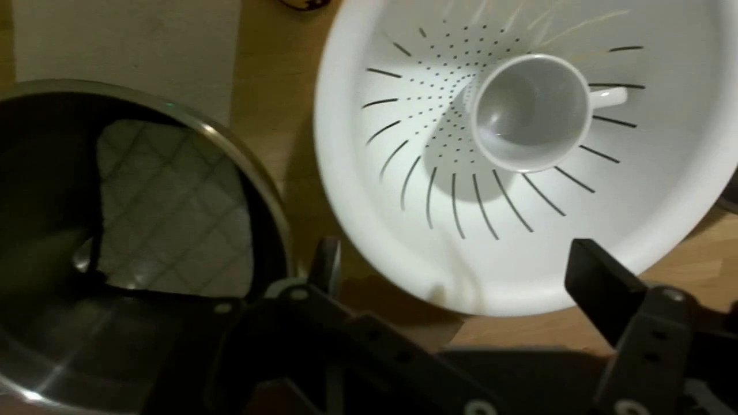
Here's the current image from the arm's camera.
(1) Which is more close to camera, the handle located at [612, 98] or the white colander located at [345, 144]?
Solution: white colander
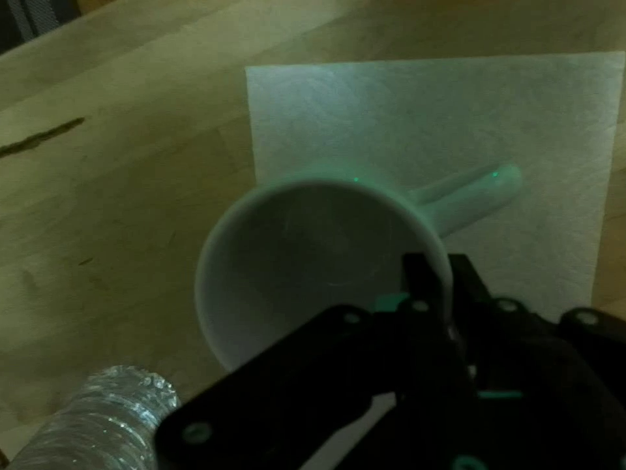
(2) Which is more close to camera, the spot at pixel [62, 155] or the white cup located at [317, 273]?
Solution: white cup located at [317, 273]
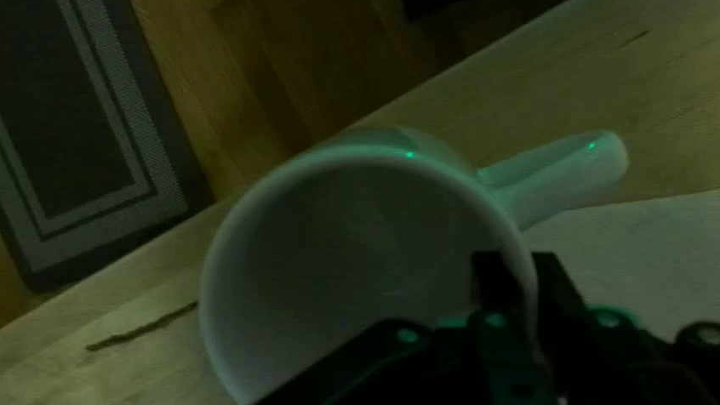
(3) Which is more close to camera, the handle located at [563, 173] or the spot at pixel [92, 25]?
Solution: handle located at [563, 173]
